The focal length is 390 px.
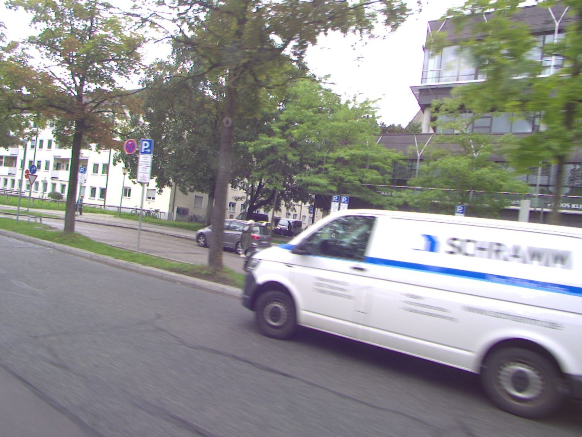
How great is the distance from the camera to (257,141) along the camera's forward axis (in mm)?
26526

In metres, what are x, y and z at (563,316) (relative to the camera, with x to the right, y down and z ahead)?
(2.67, 0.92, 3.81)

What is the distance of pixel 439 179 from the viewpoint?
69.0 feet

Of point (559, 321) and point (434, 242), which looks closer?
point (559, 321)

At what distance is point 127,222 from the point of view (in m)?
27.9

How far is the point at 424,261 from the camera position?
4.55 meters

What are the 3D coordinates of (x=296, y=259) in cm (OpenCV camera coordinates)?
(7, 55, 532)

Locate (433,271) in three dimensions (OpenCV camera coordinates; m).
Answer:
(1.65, 0.59, 4.48)

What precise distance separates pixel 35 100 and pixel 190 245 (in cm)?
914

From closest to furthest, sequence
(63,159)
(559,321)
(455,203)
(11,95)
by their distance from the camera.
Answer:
(559,321)
(11,95)
(455,203)
(63,159)

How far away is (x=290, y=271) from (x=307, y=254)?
1.20ft

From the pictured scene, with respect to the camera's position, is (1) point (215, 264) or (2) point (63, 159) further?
(2) point (63, 159)

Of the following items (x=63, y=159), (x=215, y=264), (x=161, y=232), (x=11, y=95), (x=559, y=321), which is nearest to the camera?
(x=559, y=321)

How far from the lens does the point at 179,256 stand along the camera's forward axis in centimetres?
1416

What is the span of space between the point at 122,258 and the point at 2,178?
6408 cm

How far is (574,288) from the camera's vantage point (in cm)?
384

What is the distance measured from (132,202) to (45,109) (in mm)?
32751

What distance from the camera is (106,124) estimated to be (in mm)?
13177

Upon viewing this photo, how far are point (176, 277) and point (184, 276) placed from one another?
18 cm

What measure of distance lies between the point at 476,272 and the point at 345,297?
1534 millimetres

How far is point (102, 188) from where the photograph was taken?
47.8 m

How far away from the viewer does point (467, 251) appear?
4365 mm

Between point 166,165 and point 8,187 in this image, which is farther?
point 8,187
